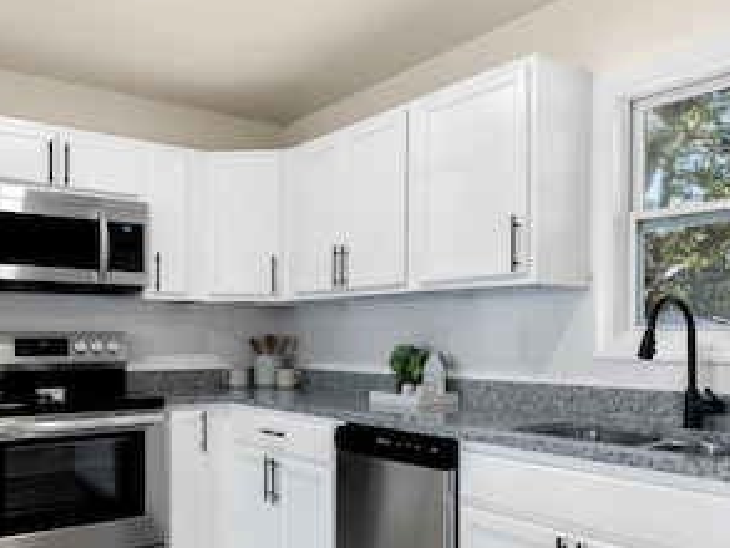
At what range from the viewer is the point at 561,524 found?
207 cm

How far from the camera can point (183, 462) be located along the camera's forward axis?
3.79 metres

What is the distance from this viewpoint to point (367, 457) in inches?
110

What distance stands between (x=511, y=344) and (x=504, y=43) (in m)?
1.30

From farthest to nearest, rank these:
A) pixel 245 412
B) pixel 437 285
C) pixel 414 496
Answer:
pixel 245 412 → pixel 437 285 → pixel 414 496

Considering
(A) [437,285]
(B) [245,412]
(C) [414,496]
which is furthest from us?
(B) [245,412]

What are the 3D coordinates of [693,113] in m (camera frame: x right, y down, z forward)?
(1.17, -0.56, 2.69)

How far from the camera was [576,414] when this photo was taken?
2830 millimetres

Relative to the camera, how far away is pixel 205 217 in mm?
4277

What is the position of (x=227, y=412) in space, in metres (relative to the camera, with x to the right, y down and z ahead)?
(-0.68, 0.70, 3.89)

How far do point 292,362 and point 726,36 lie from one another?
3050 mm

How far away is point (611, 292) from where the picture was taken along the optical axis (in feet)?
9.15

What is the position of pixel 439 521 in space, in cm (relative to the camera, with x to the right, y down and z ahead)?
(25, 82, 245)

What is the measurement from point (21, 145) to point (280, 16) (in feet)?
4.60

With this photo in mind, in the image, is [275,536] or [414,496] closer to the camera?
[414,496]

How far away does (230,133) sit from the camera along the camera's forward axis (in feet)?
16.1

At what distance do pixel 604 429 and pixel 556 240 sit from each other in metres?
0.70

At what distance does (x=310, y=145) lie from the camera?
13.3 ft

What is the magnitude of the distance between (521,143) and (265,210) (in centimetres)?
187

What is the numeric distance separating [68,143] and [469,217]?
6.92 ft

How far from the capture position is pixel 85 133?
3990 millimetres

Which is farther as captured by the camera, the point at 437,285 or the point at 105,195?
the point at 105,195

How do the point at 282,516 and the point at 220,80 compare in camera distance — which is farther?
the point at 220,80
